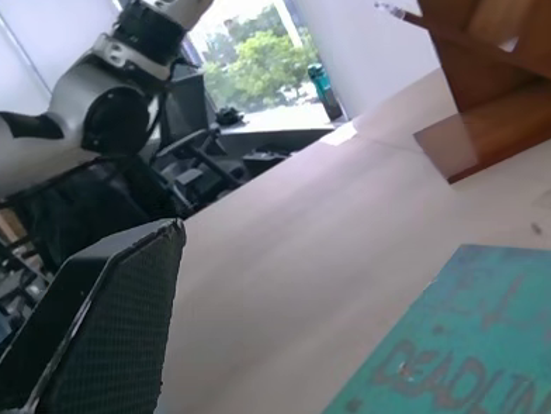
Which of these two is further from the camera: pixel [540, 166], pixel [366, 130]? Format: JSON
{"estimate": "pixel [366, 130]"}
Need depth of pixel [145, 9] from the camera. Use centimetres. Format: JSON
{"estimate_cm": 47.7}
Need to know the nearer one: pixel [307, 264] or pixel [314, 372]. Format: JSON
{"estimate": "pixel [314, 372]"}
What's the camera depth reading for pixel [96, 135]? Use centimetres. Format: JSON
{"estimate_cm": 49.5}
distance from camera to pixel [305, 337]? Use centimetres. Format: JSON
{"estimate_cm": 45.3}
How far from pixel [307, 264] is pixel [314, 372]? Use centimetres. Format: JSON
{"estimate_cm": 14.8}
In three-dimensional space, how far apart are pixel [366, 130] and pixel [540, 166]? Use centimetres. Format: JSON
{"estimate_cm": 34.3}
